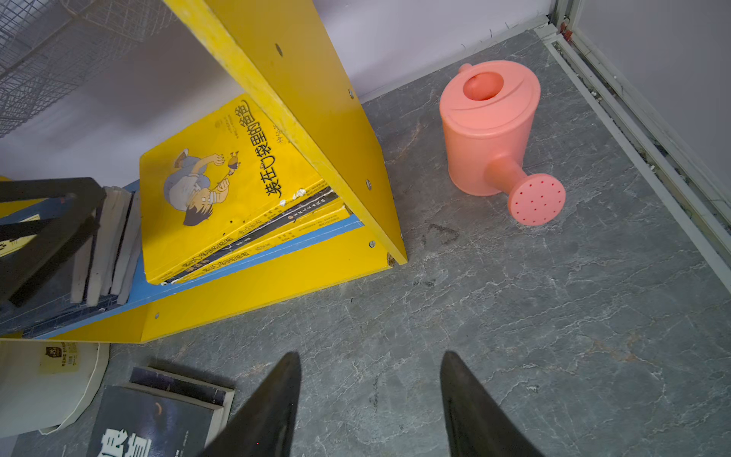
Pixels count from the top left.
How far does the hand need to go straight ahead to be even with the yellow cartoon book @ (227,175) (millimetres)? Close to 183 millimetres.
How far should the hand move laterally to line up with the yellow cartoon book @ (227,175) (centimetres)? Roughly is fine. About 14 centimetres left.
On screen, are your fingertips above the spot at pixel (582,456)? Yes.
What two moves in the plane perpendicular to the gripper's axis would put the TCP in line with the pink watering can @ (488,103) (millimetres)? Move the gripper 122 millimetres right and 69 millimetres up.
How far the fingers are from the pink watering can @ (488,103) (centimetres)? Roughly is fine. About 25 centimetres straight-line.
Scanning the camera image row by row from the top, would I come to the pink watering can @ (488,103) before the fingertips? Yes.
